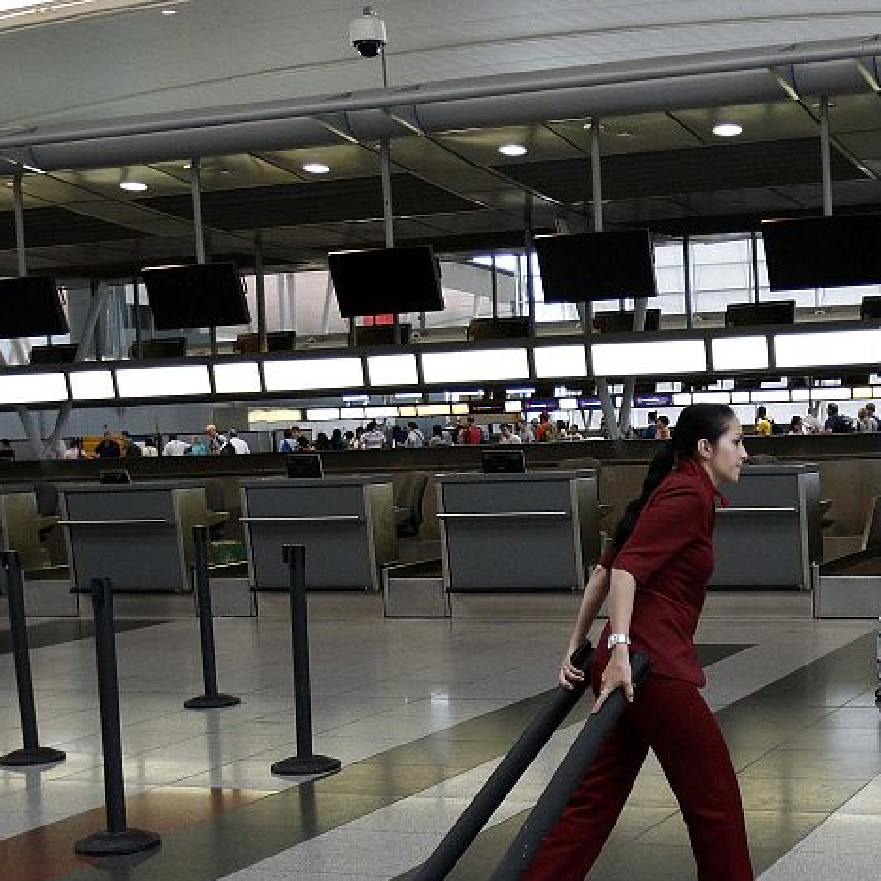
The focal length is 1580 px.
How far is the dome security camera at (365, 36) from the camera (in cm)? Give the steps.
Edge pixels: (368, 6), (368, 59)
True size ≈ 40.2 cm
Size in pixels = 59 − 6 = 53 px
Distance = focal length × true size / size in pixels = 1580 × 40.2 / 53 = 1198.4 cm
